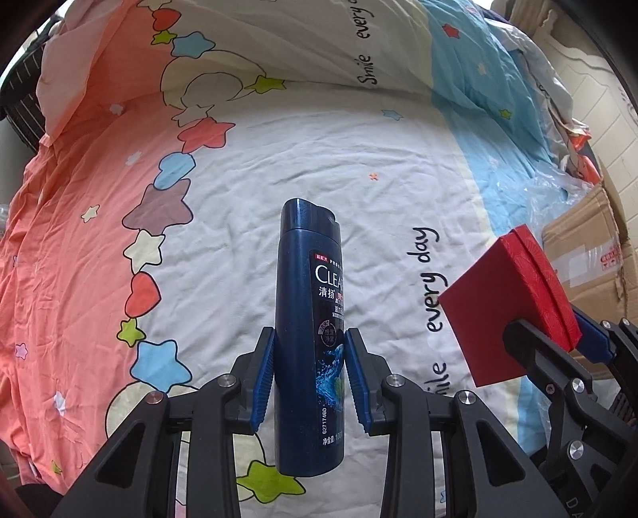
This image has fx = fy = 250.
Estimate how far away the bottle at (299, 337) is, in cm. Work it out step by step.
True size ≈ 3.1 cm
Opposite edges: (275, 337), (343, 337)
Size in the image = 343 - 275 = 68 px
Depth = focal length · true size / size in the image = 250 · 3.1 / 68 = 11.4 cm
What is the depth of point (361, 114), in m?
0.307
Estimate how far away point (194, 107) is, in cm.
29.6
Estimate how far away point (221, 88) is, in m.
0.310
